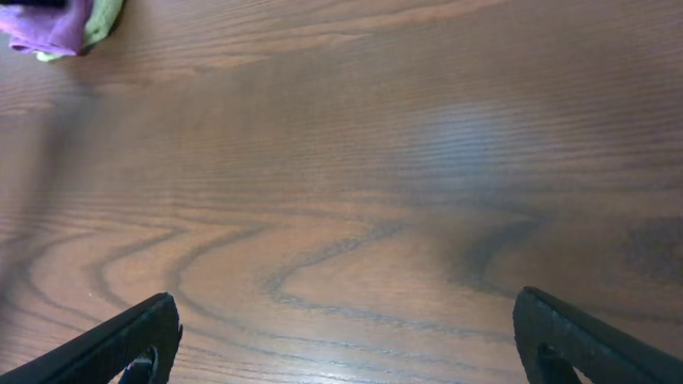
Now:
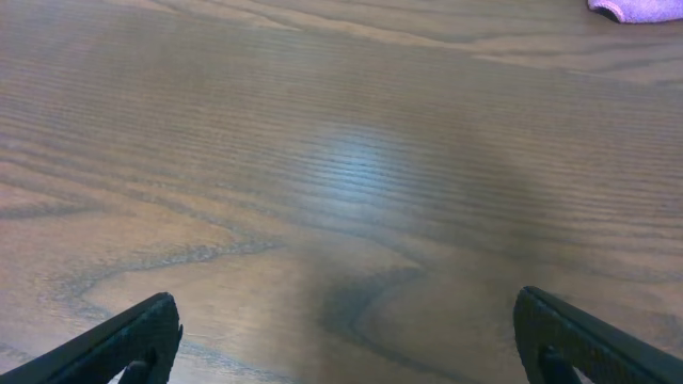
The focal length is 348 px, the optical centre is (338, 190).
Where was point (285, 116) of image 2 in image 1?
[380, 117]
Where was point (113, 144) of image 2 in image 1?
[261, 178]
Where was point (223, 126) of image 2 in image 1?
[333, 140]
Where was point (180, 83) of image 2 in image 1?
[292, 115]
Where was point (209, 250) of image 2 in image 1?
[352, 240]
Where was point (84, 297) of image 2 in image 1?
[279, 289]
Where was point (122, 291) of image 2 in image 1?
[301, 282]
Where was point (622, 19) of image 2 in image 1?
out of view
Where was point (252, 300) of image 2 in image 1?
[394, 272]
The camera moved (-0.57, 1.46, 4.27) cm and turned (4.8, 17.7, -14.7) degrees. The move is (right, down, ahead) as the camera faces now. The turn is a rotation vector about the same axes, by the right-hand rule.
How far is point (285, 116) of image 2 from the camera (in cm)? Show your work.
Same point in image 1: (380, 117)
Lens distortion: small
Without the rotation = (380, 117) rotated by (-4.8, -17.7, 14.7) degrees = (286, 146)
Disparity in y = 146 - 116 = 30 px
Pixels from centre = 146 - 190 = -44 px
Depth = (focal length × move down - pixels from centre × move ahead) / disparity = (348 × 1.46 - (-44) × 4.27) / 30 = (508.08 - (-187.88)) / 30 = 695.96 / 30 = 23.2 cm
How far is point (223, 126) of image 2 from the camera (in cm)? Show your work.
Same point in image 1: (333, 140)
Lens distortion: small
Without the rotation = (333, 140) rotated by (-4.8, -17.7, 14.7) degrees = (233, 154)
Disparity in y = 154 - 126 = 28 px
Pixels from centre = 154 - 190 = -36 px
Depth = (focal length × move down - pixels from centre × move ahead) / disparity = (348 × 1.46 - (-36) × 4.27) / 28 = (508.08 - (-153.72)) / 28 = 661.8 / 28 = 23.6 cm
